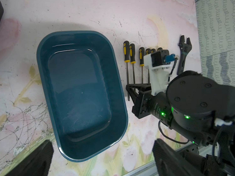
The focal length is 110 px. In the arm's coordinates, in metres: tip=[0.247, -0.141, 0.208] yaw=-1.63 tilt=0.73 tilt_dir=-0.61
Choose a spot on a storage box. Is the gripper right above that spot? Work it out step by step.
Storage box: at (115, 84)
Where the gripper would land: (70, 117)
Gap right in the image ~ 0.109 m
Gap up in the image ~ 0.078 m
Image right, in the arm's axes = (cos(yaw), sin(yaw)) = (cos(-1.63), sin(-1.63)) = (-0.059, -0.998)
Image up, in the arm's axes = (-sin(yaw), cos(yaw)) = (0.998, -0.059)
Move = gap right * image right + gap up * image up = 0.109 * (-0.059, -0.998) + 0.078 * (0.998, -0.059) = (0.071, -0.113) m
New position = tip + move = (0.247, -0.141) + (0.071, -0.113) = (0.318, -0.254) m
Length of the move = sqrt(0.071**2 + (-0.113)**2) = 0.133 m
Lined up (within 0.02 m)? 0.133 >= 0.02, so no
